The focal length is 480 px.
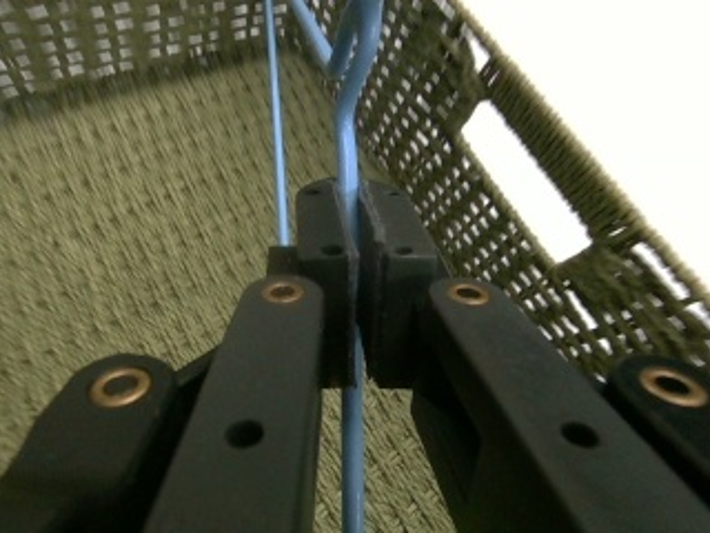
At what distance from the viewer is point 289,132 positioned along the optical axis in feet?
0.964

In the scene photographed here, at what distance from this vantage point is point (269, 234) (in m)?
0.261

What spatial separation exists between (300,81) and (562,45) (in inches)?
9.95

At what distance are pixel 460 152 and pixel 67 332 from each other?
8.12 inches

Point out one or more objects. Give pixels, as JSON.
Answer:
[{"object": "blue wire hanger", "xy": [345, 143]}]

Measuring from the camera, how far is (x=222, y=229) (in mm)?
253

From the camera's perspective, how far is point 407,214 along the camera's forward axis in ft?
0.344

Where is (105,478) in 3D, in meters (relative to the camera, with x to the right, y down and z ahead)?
(-0.026, 0.022, 0.048)

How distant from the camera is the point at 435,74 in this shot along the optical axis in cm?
23.7

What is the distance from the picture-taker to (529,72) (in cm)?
39.8

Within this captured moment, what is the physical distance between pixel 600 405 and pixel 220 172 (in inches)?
9.56

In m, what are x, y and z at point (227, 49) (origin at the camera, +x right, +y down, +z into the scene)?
(-0.082, -0.139, 0.304)

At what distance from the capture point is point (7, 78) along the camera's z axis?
0.234m

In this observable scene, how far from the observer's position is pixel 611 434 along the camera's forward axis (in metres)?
0.056

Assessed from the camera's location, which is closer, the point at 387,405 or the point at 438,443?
the point at 438,443

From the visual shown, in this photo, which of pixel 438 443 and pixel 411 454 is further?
pixel 411 454

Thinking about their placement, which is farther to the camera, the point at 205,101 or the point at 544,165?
the point at 205,101

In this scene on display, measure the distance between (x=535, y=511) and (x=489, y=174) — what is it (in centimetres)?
20.4
